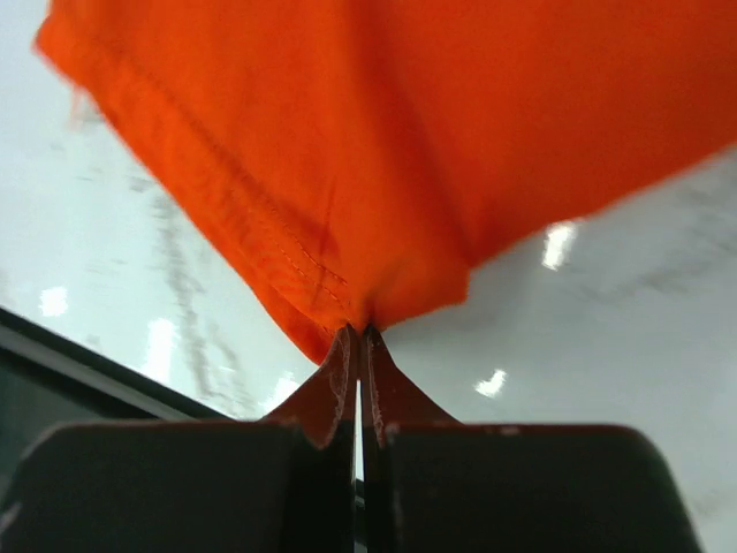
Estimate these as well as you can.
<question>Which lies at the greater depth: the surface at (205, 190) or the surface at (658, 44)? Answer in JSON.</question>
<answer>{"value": "surface at (205, 190)"}</answer>
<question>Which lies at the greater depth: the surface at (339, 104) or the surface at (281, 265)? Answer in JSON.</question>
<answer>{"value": "surface at (281, 265)"}</answer>
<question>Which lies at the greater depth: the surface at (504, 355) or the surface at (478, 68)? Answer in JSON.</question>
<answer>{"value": "surface at (504, 355)"}</answer>
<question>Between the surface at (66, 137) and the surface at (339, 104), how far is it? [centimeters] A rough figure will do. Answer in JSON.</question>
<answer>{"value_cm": 11}</answer>
